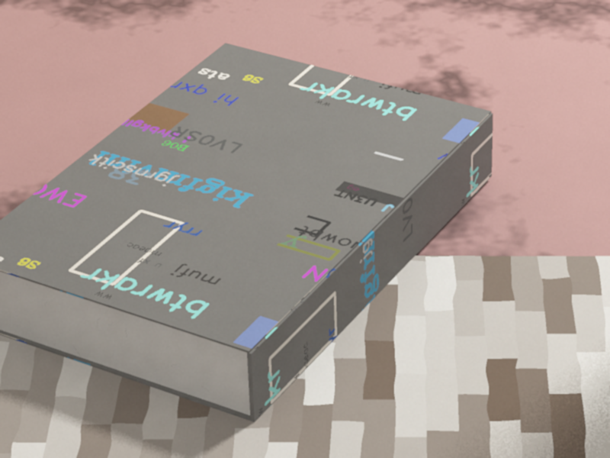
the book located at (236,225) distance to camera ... 0.963 meters
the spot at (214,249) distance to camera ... 0.948 meters
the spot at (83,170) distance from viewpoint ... 1.006 meters
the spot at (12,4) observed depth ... 1.232 meters
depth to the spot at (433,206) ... 1.008 meters
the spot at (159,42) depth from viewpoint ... 1.189 meters
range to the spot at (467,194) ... 1.039 meters
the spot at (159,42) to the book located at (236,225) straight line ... 0.251 meters
